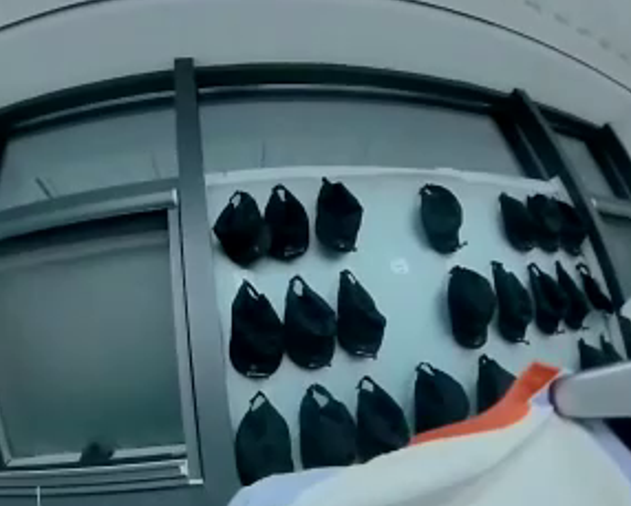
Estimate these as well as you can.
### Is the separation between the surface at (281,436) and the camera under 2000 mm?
Yes.

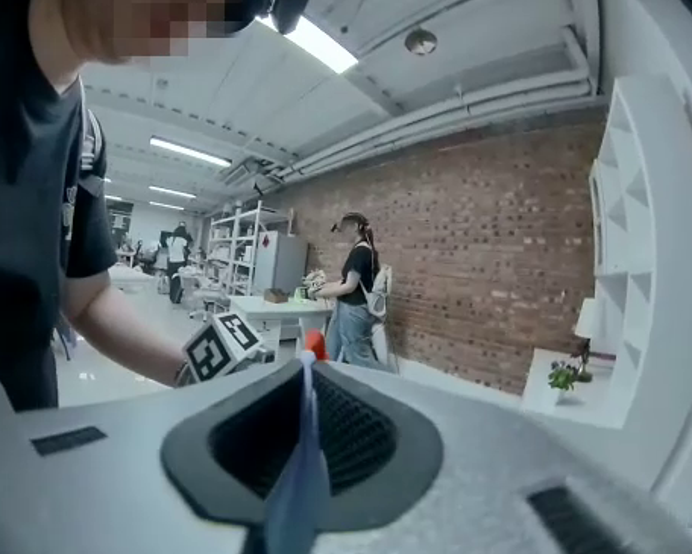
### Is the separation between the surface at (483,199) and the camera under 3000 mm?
Yes.

